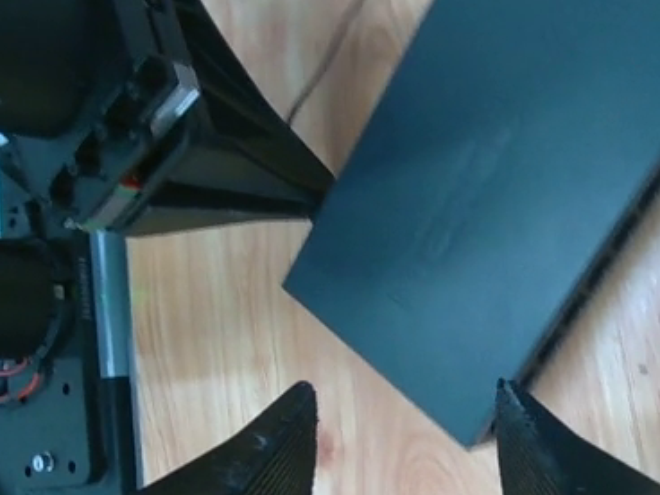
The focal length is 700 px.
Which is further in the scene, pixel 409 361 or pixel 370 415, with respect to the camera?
pixel 370 415

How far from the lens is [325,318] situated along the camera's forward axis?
0.257 m

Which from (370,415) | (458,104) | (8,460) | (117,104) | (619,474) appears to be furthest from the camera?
(8,460)

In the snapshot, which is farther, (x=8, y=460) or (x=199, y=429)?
(x=8, y=460)

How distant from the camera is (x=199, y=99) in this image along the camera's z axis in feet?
0.712

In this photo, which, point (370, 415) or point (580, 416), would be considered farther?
point (370, 415)

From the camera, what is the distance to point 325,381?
286 mm

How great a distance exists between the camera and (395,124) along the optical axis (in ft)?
0.813

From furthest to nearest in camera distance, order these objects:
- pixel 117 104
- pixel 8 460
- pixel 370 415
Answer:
pixel 8 460, pixel 370 415, pixel 117 104

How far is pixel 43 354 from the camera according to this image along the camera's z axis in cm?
37.5

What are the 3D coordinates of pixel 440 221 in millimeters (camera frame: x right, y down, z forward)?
(37, -9, 233)

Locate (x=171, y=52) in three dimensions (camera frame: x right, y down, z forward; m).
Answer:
(-0.045, -0.056, 0.213)

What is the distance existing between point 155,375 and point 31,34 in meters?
0.190

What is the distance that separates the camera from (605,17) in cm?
20.5

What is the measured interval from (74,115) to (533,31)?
144 mm

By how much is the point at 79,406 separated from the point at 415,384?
0.207 m

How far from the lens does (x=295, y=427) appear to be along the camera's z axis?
0.400 feet

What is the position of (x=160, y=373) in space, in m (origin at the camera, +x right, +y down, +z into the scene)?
(-0.082, 0.063, 0.349)

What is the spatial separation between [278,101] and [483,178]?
0.126m

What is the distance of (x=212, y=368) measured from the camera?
327 millimetres

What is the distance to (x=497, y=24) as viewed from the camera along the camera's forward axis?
8.95 inches

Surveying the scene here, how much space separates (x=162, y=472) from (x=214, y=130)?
0.194 metres

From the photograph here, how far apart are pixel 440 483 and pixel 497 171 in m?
0.116
